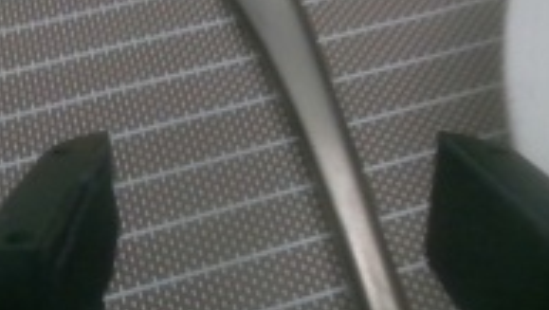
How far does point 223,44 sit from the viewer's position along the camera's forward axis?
16.3cm

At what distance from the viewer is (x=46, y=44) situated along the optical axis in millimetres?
157

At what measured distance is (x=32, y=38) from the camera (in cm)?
15.7

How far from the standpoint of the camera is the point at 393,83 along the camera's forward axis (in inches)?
6.44

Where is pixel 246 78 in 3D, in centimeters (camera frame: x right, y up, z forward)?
(-0.8, 2.0, 16.0)

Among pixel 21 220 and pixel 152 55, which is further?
pixel 152 55

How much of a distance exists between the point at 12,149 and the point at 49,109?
0.044ft

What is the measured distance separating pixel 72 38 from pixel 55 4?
0.012 metres

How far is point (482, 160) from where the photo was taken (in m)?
0.099

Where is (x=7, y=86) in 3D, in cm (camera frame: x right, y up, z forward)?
(-6.9, 1.7, 15.2)

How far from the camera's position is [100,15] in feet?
0.532

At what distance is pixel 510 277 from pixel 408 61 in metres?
0.088

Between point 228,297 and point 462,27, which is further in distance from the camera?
point 462,27

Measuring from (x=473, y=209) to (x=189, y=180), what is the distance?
0.072m

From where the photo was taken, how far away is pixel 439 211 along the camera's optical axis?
0.117m

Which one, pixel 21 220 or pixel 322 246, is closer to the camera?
pixel 21 220

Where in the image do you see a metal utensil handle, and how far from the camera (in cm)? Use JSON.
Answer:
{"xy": [328, 174], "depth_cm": 15.0}

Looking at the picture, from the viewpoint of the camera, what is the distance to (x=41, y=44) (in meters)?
0.157
